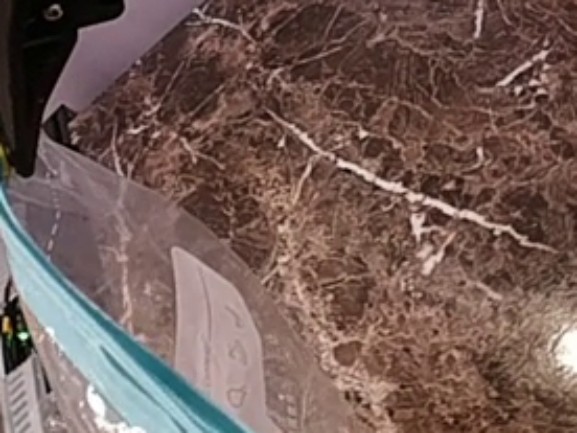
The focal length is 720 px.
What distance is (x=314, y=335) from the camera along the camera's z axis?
0.40m

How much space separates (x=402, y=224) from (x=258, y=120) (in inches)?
7.39

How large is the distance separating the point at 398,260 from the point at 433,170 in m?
0.06

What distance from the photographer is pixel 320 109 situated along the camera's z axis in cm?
51.4

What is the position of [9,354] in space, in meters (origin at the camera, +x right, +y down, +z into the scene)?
(-0.233, 0.118, 0.564)

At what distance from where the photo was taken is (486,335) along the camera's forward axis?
1.093 ft

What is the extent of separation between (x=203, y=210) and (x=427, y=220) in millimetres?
191

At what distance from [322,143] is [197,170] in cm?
11.9

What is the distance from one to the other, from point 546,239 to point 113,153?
0.44 m

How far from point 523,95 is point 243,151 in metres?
0.22

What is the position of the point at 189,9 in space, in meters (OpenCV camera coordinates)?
(-0.115, -0.234, 0.788)

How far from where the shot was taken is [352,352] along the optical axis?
0.37 metres

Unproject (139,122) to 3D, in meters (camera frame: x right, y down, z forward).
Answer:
(-0.143, -0.088, 0.671)

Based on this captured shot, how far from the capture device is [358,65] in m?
0.52

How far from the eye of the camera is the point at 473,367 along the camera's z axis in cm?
32.8

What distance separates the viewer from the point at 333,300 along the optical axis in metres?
0.40

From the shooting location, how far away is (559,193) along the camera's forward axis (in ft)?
1.16

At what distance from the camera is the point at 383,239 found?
40.8 centimetres
